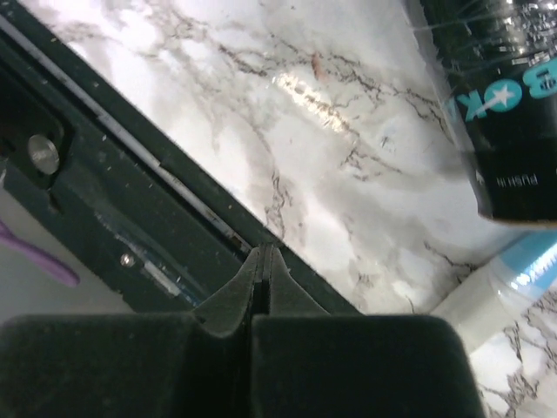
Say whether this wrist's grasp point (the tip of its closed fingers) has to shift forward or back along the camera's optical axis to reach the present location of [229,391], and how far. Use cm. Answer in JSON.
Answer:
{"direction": "back", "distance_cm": 9.0}

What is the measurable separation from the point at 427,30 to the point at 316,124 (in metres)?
0.082

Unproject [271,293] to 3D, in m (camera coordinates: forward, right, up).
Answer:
(0.095, -0.002, -0.023)

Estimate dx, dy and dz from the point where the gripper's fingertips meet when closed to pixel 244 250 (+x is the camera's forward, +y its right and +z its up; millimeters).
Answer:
(85, -18, -7)

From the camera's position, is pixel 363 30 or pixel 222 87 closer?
pixel 363 30

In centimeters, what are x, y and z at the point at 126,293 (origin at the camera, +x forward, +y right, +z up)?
(29.0, -13.2, -7.1)

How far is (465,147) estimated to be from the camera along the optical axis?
0.109m

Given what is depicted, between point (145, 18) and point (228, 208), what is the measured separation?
0.394 ft

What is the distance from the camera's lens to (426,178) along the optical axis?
0.548 feet

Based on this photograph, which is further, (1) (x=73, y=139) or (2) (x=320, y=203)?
(1) (x=73, y=139)

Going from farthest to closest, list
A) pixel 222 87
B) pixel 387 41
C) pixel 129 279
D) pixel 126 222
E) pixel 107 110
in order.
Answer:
pixel 129 279 > pixel 126 222 > pixel 107 110 > pixel 222 87 > pixel 387 41

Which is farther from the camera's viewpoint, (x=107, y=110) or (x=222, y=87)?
(x=107, y=110)

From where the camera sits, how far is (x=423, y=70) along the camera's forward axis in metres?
0.151

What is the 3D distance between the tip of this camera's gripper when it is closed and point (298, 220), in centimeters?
5.9

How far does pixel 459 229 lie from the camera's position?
0.559 feet

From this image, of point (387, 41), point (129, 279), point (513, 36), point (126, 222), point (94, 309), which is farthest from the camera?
point (94, 309)

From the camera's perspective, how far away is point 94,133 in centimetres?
24.3

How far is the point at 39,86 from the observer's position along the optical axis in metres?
0.243

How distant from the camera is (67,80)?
0.778 ft

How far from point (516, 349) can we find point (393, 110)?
14.5 centimetres

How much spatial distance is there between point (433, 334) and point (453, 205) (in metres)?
0.152

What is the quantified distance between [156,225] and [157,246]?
17 millimetres

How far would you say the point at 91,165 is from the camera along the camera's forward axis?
253 millimetres

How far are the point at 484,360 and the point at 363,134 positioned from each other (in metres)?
0.145

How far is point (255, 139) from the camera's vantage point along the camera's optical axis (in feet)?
0.639

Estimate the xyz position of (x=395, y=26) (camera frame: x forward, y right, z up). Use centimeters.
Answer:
(14.8, 5.0, 8.1)

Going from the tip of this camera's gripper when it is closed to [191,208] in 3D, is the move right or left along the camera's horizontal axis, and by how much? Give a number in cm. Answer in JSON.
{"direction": "left", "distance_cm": 5.6}
